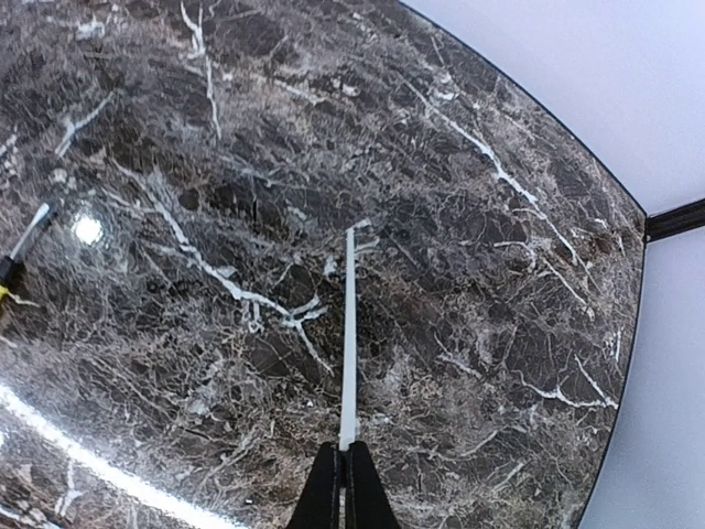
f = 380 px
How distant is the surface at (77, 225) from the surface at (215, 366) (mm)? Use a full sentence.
From the surface at (215, 366) to the surface at (77, 225) it is 144 millimeters.

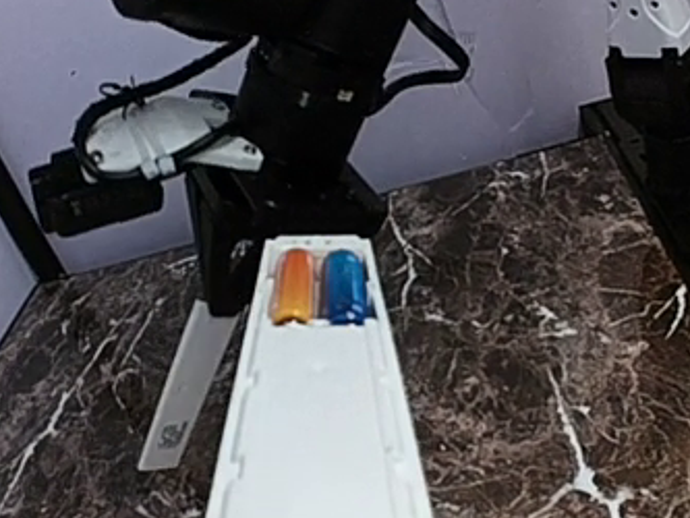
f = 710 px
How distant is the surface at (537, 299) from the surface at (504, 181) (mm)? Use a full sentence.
From the surface at (504, 181) to the surface at (537, 299) it is 192 millimeters.

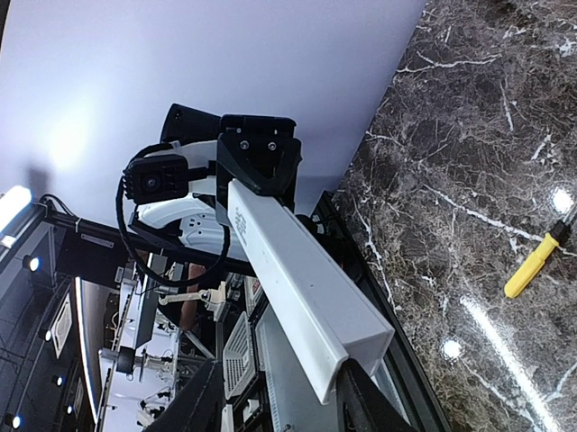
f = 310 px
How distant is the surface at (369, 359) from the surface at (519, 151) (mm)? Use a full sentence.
From the surface at (519, 151) to the surface at (369, 359) it is 358 millimeters.

